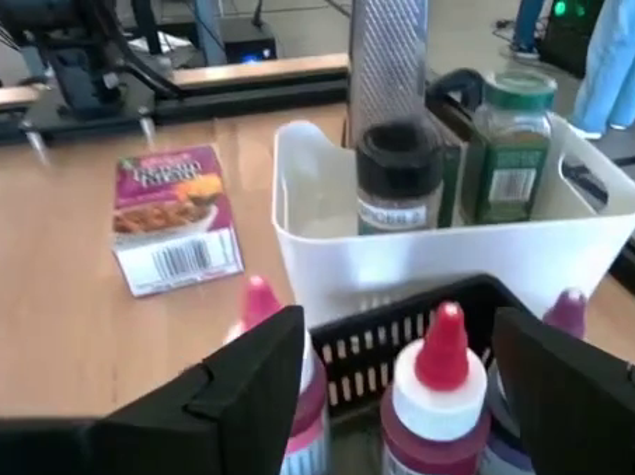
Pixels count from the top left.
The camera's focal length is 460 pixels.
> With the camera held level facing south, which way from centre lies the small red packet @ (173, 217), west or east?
east
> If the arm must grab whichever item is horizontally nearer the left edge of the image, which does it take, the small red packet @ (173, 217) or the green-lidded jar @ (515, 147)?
the small red packet
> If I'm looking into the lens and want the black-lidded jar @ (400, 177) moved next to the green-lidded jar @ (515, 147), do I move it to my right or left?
left
